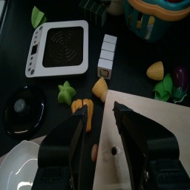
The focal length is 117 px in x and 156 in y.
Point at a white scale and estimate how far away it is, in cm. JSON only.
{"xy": [59, 48], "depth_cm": 33.0}
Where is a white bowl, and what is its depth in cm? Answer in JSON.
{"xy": [18, 167], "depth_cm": 25.0}
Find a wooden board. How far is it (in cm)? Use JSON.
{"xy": [166, 120], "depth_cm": 16.5}
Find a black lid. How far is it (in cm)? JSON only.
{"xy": [22, 111], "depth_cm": 27.4}
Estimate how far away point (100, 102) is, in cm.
29.7
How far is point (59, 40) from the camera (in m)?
0.34
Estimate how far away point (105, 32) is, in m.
0.38
